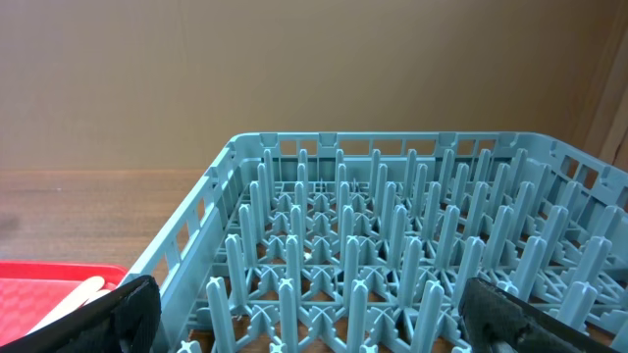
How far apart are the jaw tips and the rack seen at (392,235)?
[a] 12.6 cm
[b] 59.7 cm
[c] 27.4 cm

c

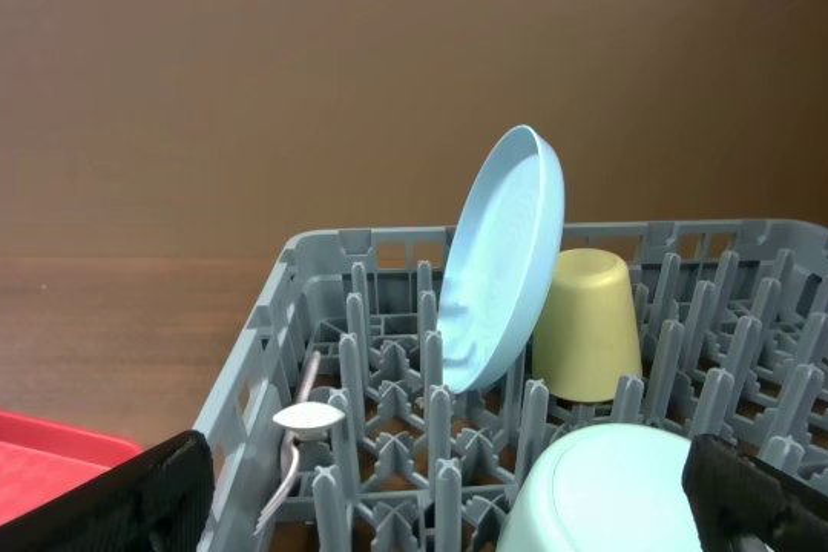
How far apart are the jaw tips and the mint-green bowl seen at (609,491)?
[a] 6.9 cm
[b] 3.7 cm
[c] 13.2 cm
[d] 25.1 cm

c

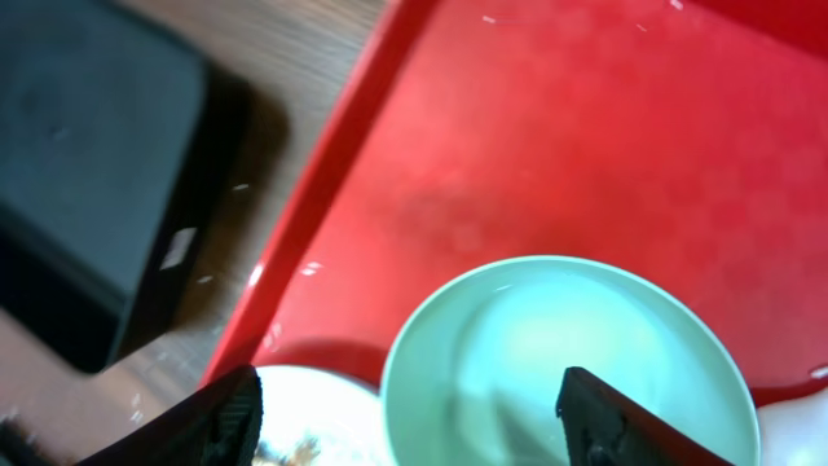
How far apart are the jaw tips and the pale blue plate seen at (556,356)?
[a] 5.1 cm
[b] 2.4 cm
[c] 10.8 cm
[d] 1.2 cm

c

